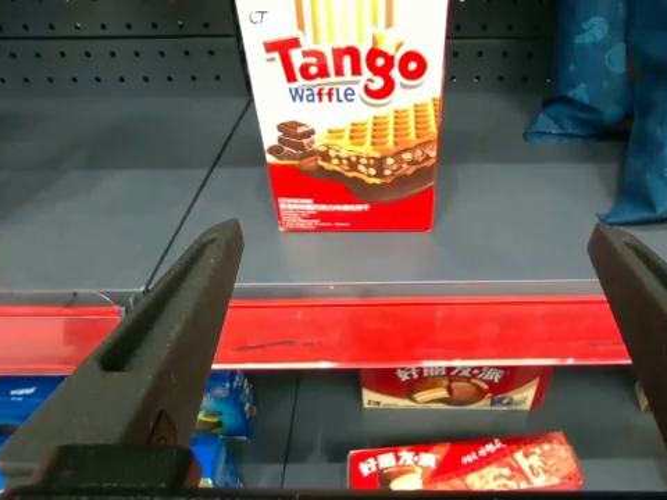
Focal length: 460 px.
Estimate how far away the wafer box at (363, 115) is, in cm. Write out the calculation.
Actual span ≈ 10.6 cm
Edges: (257, 115), (441, 115)
Span in the image = 441 − 257 = 184 px
Distance = focal length × actual span / span in the image = 460 × 10.6 / 184 = 26.5 cm
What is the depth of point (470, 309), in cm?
25.8
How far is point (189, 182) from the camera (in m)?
0.35
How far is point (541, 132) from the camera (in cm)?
40.7
